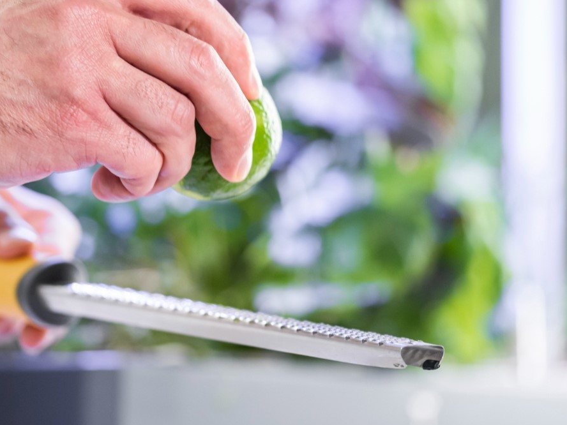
What is the depth value of the spot at pixel (113, 34)? No need to be exact. Say it as you would aloud.
Sixty-one centimetres
I'd like to know the distance between the microplane grater at (238, 327) and the green lime at (261, 157). No need to be exact. Say it as you would aloud.
Nine centimetres
camera distance: the black end cap at (48, 277) less than the microplane grater at (238, 327)?
No
